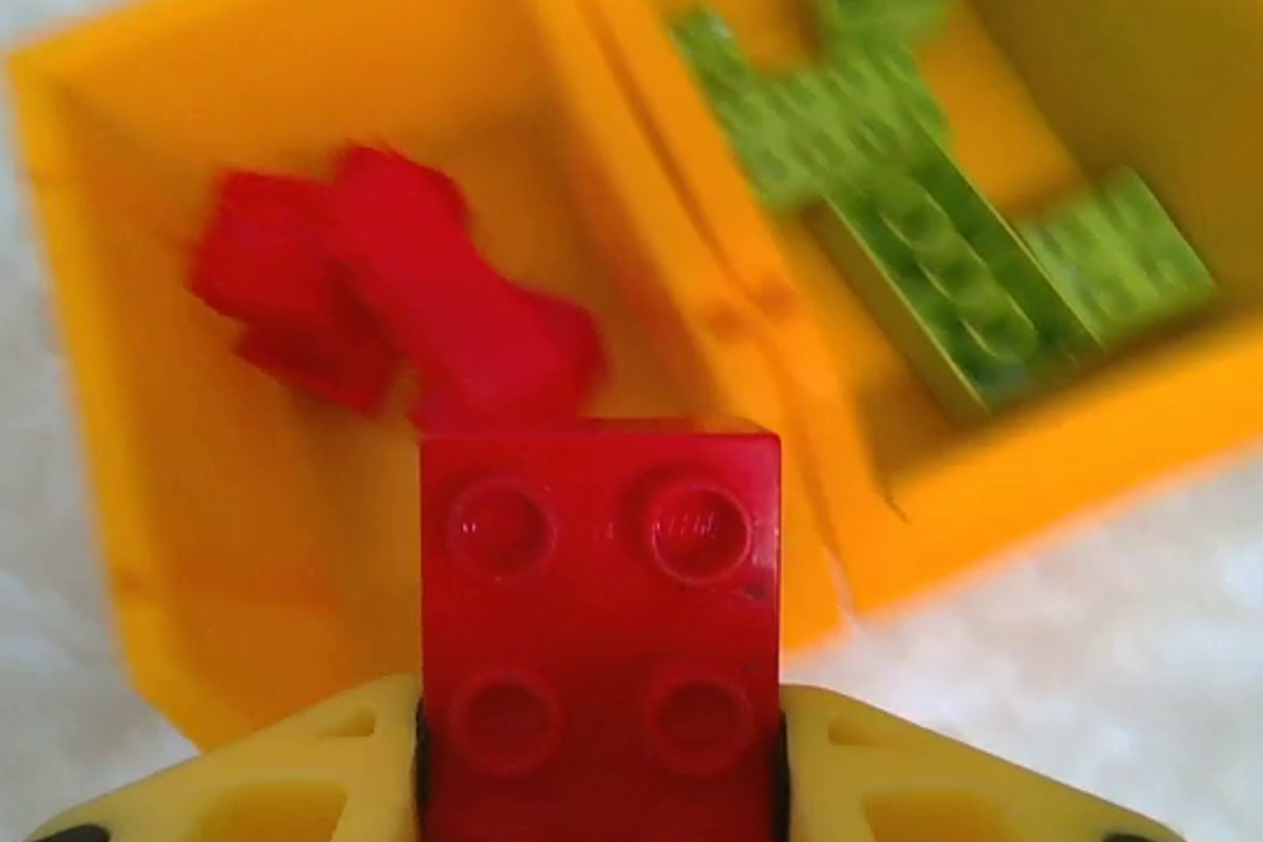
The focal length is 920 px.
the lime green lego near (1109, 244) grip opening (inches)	1.2
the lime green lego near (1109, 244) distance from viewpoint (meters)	0.211
